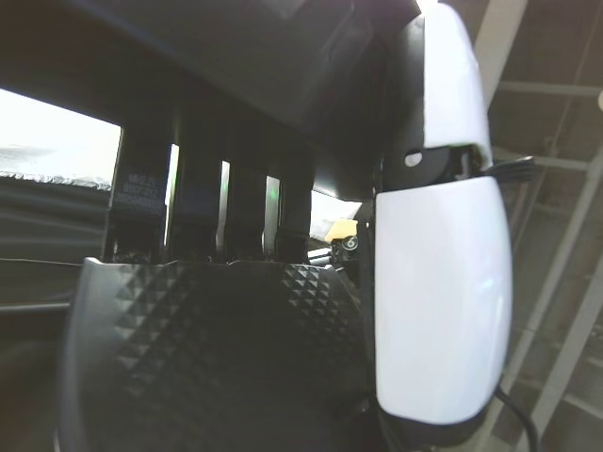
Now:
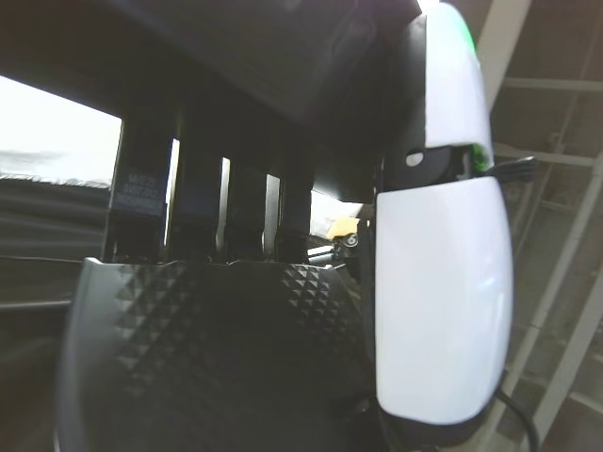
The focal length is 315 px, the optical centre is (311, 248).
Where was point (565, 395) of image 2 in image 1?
[560, 397]
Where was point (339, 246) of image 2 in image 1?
[338, 249]
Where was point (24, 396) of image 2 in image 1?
[8, 406]
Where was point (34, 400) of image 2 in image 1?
[18, 410]
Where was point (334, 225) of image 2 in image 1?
[333, 227]
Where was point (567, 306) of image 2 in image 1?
[561, 309]
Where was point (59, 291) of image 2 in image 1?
[47, 294]
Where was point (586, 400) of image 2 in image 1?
[580, 403]
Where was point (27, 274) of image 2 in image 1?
[13, 277]
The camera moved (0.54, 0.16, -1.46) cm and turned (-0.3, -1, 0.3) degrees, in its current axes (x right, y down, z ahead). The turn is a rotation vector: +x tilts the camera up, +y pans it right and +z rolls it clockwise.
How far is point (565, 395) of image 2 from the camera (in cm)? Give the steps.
Same point in image 1: (560, 397)
Lens distortion: too large to triangulate
Depth by eye ~ 190.7 cm
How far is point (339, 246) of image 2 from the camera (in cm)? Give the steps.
Same point in image 1: (338, 249)
Lens distortion: small
With the camera's turn undone = (338, 249) rotated by (0.3, 1, -0.3) degrees = (344, 247)
Parallax in x = 344 - 339 = 5 px, too small to triangulate
Depth by eye ~ 43.9 cm
